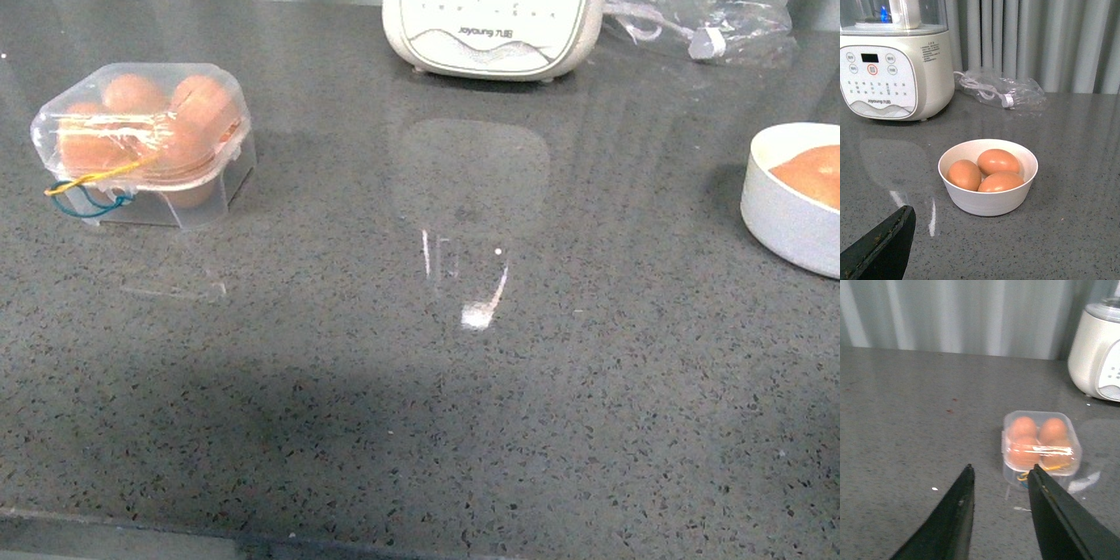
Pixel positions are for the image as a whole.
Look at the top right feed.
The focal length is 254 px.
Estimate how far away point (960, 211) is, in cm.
29.6
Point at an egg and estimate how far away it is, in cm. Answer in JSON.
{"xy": [998, 162], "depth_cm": 32.1}
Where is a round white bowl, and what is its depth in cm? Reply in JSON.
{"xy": [989, 200], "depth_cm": 26.2}
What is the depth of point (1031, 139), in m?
0.459
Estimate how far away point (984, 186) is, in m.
0.278
